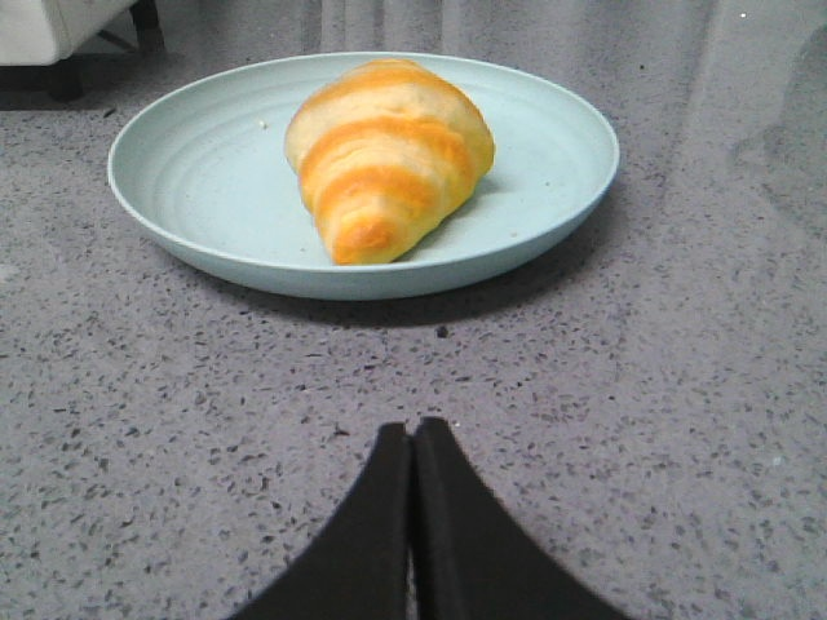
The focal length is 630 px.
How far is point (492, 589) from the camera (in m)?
0.065
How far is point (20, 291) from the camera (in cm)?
22.2
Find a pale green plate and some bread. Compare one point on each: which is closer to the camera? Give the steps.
Pale green plate: pixel (195, 181), depth ≈ 27.8 cm
Bread: pixel (389, 154), depth ≈ 22.7 cm
Comparison: 22.7 < 27.8
Answer: bread
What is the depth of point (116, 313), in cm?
21.3
